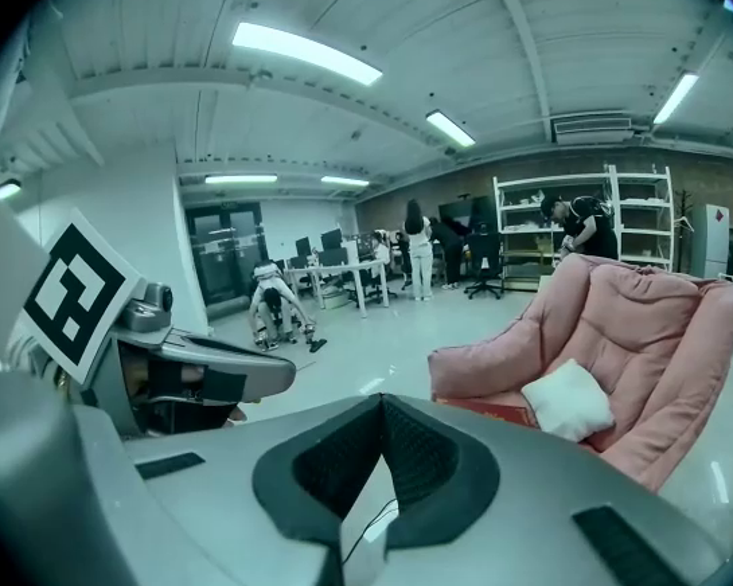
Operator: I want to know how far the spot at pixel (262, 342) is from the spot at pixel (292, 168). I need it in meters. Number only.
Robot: 3.275
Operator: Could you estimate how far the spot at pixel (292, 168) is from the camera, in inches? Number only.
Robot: 140.9
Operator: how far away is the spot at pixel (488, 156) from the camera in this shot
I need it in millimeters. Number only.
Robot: 3175
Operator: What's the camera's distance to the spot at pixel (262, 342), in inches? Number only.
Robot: 92.5
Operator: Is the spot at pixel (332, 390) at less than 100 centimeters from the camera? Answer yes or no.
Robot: No.
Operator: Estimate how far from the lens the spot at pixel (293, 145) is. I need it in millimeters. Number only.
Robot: 2926
